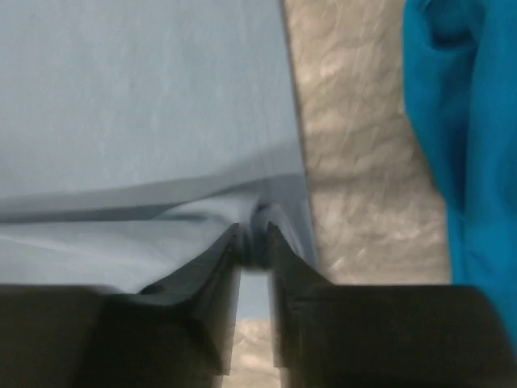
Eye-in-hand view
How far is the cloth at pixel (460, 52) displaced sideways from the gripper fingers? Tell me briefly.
Roughly 7.9cm right for the cloth at pixel (460, 52).

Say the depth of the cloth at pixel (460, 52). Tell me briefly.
Around 11.8cm.

